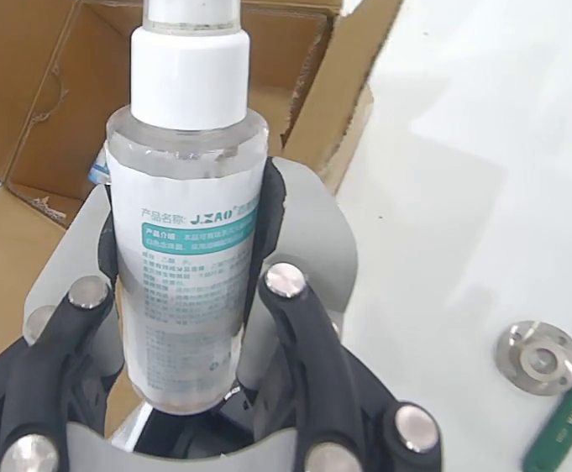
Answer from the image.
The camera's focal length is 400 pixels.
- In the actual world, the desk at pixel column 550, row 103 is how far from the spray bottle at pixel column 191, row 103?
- 40.2 centimetres.
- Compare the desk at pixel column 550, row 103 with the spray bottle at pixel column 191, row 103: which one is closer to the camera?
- The spray bottle.
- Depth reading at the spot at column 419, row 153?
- 41.6 centimetres.
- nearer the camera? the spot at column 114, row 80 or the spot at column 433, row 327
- The spot at column 433, row 327.
